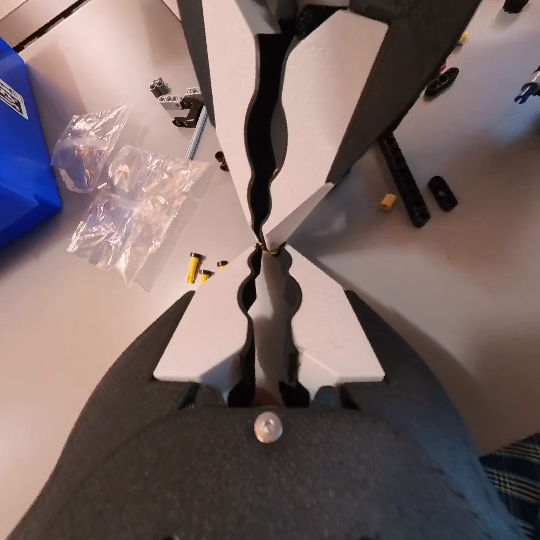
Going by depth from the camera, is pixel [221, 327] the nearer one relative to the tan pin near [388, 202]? Yep
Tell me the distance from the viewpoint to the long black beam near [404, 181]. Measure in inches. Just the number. 5.6
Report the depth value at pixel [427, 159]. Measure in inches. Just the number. 5.8
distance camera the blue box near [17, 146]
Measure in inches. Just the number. 7.9
